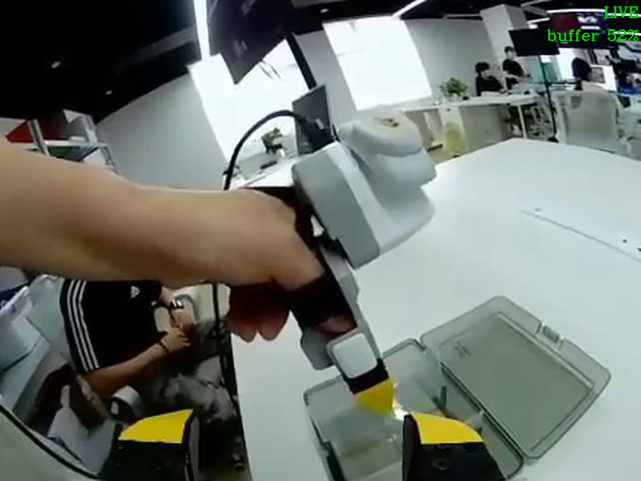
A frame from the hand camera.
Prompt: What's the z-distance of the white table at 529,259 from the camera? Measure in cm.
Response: The distance between the lens and the white table at 529,259 is 37.6 centimeters.

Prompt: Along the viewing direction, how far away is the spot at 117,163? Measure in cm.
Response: From the viewpoint of this photo, the spot at 117,163 is 355.9 centimeters away.

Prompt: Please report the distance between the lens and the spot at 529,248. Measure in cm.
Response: From the look of it, the spot at 529,248 is 40.0 centimeters from the camera.

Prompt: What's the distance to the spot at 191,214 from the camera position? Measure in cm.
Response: In camera coordinates, the spot at 191,214 has a depth of 14.2 centimeters.

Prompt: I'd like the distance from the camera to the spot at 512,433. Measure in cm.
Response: Looking through the camera, the spot at 512,433 is about 16.8 centimeters away.

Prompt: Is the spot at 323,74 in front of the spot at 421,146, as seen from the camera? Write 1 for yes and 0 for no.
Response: 0

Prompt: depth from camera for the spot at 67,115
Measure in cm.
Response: From the lens, the spot at 67,115 is about 237.1 centimeters away.

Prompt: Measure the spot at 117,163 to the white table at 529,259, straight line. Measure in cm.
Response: The spot at 117,163 and the white table at 529,259 are 462.5 centimeters apart.

